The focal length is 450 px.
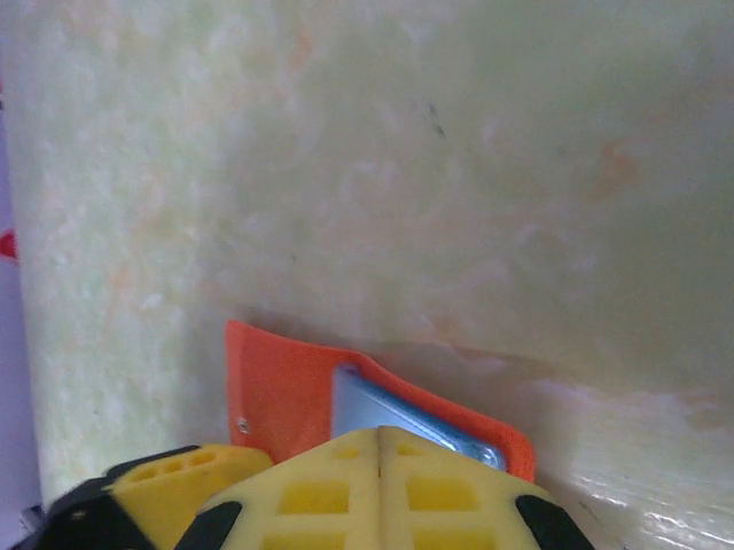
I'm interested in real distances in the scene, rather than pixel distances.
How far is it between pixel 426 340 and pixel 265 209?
0.093 metres

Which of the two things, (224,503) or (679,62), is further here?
(679,62)

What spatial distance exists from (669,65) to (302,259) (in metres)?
0.130

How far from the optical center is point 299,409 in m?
0.178

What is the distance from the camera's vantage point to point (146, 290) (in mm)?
270

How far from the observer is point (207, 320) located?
0.228 meters

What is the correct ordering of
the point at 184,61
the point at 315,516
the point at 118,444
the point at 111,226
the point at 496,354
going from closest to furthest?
the point at 315,516 → the point at 496,354 → the point at 184,61 → the point at 111,226 → the point at 118,444

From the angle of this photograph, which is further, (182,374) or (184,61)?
(182,374)

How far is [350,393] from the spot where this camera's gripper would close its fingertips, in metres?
0.060

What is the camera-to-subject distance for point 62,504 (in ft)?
0.560

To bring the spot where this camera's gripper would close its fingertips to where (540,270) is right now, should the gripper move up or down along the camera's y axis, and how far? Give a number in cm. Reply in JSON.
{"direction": "up", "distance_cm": 3.8}

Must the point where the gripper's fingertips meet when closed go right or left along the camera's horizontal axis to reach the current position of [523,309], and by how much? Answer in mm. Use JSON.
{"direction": "right", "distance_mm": 41}

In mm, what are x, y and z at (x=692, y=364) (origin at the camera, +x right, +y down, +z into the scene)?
(72, 20, 99)

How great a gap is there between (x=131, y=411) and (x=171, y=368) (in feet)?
0.244

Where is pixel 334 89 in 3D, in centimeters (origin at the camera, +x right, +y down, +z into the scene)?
(-1.3, -6.7, 16.0)

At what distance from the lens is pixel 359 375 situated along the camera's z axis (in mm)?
155

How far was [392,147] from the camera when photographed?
146mm

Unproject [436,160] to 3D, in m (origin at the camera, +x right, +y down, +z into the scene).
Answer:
(0.020, -0.035, 0.136)

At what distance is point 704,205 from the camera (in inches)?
3.76

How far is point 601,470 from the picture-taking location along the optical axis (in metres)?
0.113

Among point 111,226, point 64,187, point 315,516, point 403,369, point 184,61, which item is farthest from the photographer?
point 64,187

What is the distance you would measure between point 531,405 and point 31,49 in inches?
18.50

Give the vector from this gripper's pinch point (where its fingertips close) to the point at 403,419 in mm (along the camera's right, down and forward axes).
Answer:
(8, 7, 42)

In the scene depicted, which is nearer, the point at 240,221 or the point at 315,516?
the point at 315,516

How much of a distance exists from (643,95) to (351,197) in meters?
0.091

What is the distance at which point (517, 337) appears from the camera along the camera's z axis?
12.5cm

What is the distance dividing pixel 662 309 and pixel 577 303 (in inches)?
0.73
